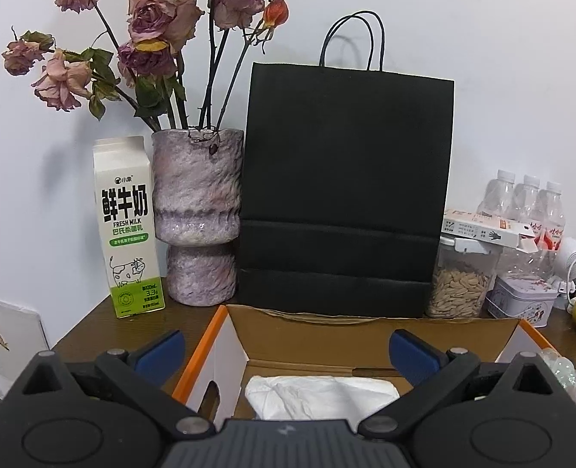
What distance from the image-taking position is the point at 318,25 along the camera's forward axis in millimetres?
415

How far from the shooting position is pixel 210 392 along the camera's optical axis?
0.706 feet

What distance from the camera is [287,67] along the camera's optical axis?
13.81 inches

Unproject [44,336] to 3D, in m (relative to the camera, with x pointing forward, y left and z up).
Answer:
(0.618, 0.630, -0.252)

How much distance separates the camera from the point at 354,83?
13.59 inches

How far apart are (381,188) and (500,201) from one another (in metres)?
0.252

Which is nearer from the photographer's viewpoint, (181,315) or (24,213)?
(181,315)

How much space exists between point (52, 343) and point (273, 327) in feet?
2.291

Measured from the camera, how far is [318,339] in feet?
0.978

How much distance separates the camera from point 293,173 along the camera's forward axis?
37.7cm

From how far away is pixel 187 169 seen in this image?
0.362 metres

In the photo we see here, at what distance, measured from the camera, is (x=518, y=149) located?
0.437 meters

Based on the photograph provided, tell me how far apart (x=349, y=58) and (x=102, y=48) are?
1.410ft

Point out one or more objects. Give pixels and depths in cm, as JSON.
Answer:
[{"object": "crumpled white tissue wad", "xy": [324, 396], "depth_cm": 18.9}, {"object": "black paper bag", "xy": [344, 191], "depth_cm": 37.6}]

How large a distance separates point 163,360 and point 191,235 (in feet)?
0.931

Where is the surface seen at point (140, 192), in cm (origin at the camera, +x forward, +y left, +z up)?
(35.8, 17.9, 5.2)

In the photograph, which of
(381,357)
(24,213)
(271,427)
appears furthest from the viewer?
(24,213)

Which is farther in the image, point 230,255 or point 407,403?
point 230,255
